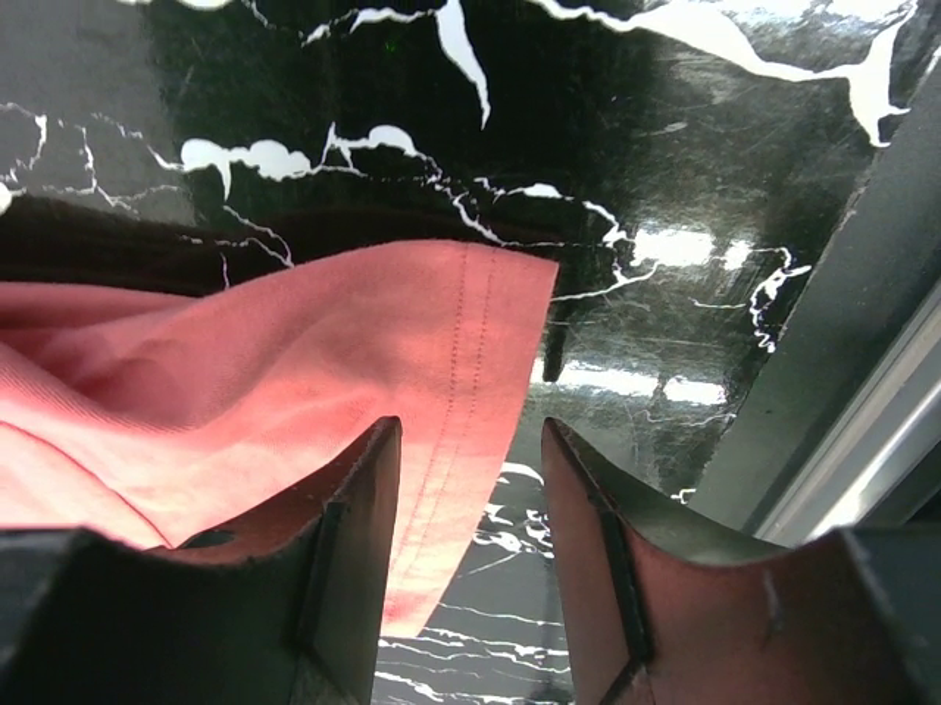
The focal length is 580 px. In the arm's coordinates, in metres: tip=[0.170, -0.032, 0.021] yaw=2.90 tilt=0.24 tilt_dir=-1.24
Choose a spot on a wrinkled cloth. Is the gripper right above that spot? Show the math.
Wrinkled cloth: at (158, 411)
Spot straight below the gripper: (474, 406)
Error right in the picture ≈ -0.086 m
Error up in the picture ≈ -0.001 m
Picture right, in the arm's axes = (cos(yaw), sin(yaw)) = (cos(2.90), sin(2.90)) = (-0.971, 0.239)
Picture up, in the arm's axes = (-sin(yaw), cos(yaw)) = (-0.239, -0.971)
Move = error right × picture right + error up × picture up = -0.086 × (-0.971, 0.239) + (-0.001) × (-0.239, -0.971) = (0.084, -0.020) m
Target = tip + move = (0.170, -0.032) + (0.084, -0.020) = (0.254, -0.052) m
Length of the move = √(0.084² + (-0.020)²) = 0.086 m
Lined up (within 0.02 m)? 0.086 ≥ 0.02, so no
